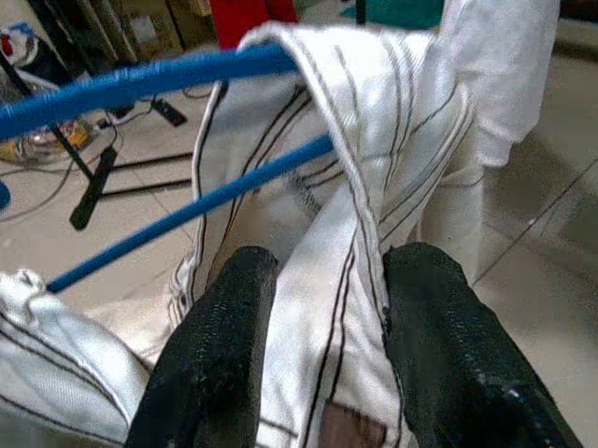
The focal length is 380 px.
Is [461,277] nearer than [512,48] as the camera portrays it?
Yes

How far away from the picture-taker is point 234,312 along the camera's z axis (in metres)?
0.068

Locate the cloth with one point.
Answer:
(323, 280)

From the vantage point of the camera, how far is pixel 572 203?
35.72 inches

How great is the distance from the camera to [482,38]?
0.345 metres

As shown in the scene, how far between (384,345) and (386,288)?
1.4 cm

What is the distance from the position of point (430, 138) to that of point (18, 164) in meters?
1.671

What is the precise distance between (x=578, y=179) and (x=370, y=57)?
1.097m

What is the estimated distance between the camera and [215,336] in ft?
0.205

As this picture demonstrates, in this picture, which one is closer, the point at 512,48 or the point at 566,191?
the point at 512,48

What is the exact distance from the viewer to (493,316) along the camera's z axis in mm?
75

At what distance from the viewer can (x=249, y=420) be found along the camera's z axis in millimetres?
64

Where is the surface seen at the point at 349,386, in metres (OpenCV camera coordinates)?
(0.017, 0.055, 0.124)

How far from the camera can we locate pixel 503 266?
845mm

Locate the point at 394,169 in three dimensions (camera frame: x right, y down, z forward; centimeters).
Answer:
(2.4, -1.3, 9.5)

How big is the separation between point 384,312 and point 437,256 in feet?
0.063

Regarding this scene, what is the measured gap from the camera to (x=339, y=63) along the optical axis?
3.38 inches

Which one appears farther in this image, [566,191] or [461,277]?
[566,191]
